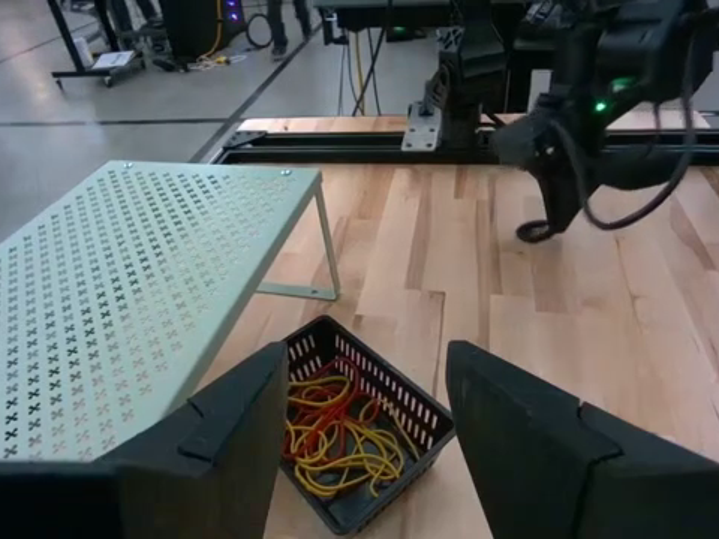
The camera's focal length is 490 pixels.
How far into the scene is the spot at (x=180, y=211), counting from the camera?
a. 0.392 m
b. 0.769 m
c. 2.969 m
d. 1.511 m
a. 0.392 m

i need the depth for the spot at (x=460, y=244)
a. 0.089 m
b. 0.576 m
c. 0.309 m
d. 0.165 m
b. 0.576 m

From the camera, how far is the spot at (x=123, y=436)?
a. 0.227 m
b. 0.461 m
a. 0.227 m

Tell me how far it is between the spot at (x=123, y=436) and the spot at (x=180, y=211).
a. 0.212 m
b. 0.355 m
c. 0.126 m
a. 0.212 m

